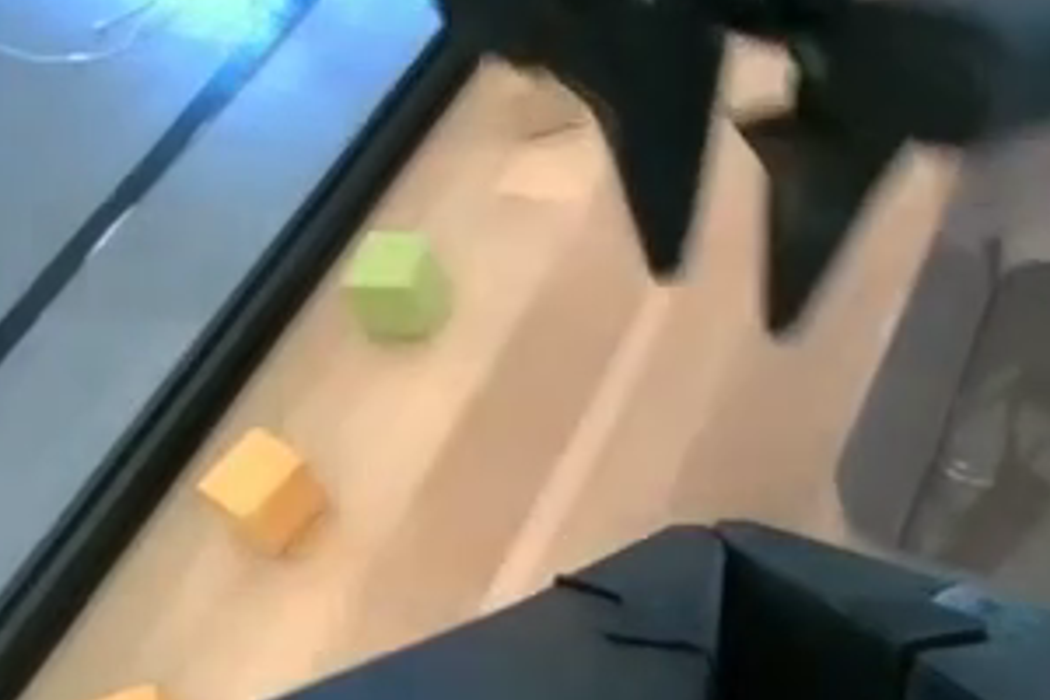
Operator: If y coordinates were measured upward from the bottom edge of the photo, which of the small orange block at (260, 484) or the light green block at (393, 281) would have the smaller y?
Robot: The small orange block
Operator: Sorting the image centre and the small orange block at (260, 484) by x descending, which comes first, the centre or the object?
Robot: The centre
